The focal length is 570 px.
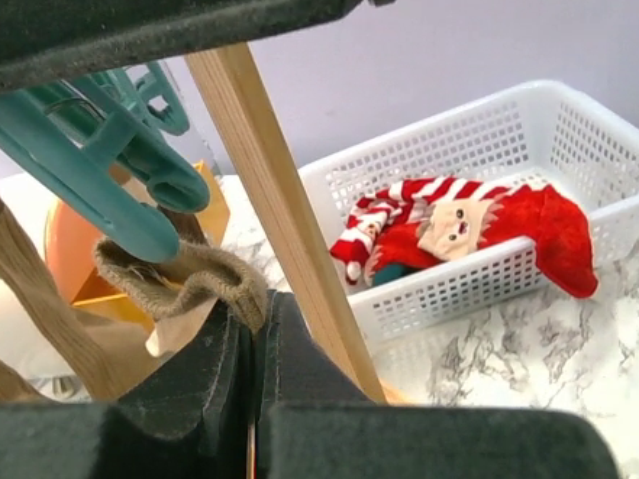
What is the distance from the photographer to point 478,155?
0.730 metres

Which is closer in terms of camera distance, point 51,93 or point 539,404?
point 51,93

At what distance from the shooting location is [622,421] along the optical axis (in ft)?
1.519

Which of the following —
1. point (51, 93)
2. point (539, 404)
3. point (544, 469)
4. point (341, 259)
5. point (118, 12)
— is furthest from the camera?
point (341, 259)

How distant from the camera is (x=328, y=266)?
368mm

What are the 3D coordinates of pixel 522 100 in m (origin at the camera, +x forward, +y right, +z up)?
(0.699, 0.245, 0.169)

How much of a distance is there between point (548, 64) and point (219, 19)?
72.4 centimetres

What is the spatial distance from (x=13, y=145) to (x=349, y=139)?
80.7 centimetres

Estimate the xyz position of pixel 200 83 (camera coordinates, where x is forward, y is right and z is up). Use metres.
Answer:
(0.301, -0.064, 0.084)

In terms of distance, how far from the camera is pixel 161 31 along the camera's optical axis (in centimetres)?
7.3

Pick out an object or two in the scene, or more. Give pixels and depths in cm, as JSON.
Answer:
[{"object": "tan sock", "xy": [183, 275], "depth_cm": 13.0}]

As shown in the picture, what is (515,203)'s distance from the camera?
568 mm

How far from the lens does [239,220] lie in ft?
2.856

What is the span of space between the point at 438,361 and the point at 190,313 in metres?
0.466

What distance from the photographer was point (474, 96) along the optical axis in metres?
0.766

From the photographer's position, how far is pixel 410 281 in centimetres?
50.7

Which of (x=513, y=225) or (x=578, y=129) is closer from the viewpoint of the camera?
(x=513, y=225)

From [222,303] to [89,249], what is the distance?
18.49 inches
